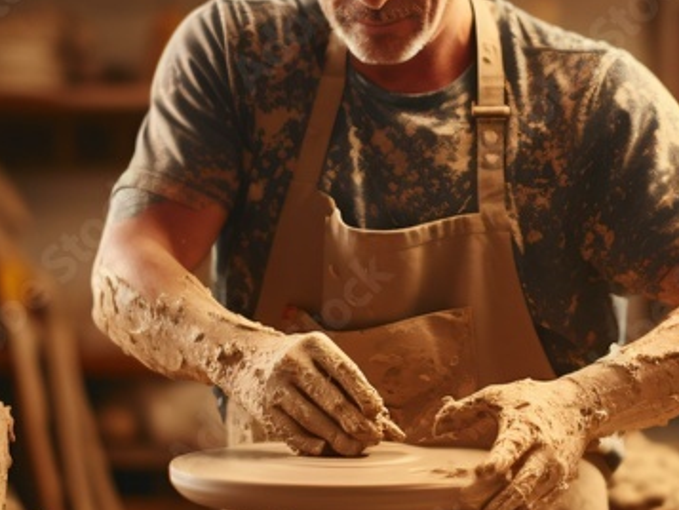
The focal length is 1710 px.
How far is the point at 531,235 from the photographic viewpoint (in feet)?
9.38

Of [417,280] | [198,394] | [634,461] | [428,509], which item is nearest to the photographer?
[428,509]

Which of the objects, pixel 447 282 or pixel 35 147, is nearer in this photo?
pixel 447 282

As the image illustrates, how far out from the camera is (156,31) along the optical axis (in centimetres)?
568

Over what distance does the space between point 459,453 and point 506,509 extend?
0.17 m

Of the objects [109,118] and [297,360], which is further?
[109,118]

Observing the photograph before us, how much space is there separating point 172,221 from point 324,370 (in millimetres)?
623

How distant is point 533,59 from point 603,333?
0.49 m

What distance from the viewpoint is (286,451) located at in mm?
2373

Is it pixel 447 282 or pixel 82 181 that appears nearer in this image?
pixel 447 282

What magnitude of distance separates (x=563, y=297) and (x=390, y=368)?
0.34m

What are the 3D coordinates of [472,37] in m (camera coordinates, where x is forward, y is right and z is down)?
(2.93, 0.23, -0.37)

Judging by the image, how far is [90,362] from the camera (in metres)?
5.59

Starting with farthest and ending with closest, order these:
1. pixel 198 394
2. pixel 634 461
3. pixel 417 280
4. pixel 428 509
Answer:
pixel 198 394
pixel 634 461
pixel 417 280
pixel 428 509

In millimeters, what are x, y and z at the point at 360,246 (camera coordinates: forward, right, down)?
(2830, 35, -14)

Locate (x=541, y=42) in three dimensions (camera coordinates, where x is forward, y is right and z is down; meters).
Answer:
(2.94, 0.35, -0.37)

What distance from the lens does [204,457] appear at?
230 centimetres

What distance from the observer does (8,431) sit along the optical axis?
249cm

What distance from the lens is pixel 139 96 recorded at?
18.5 ft

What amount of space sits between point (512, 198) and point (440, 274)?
0.18 m

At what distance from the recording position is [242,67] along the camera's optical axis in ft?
9.61

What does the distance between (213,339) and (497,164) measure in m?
0.62

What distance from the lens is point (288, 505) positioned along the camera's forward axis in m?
2.10
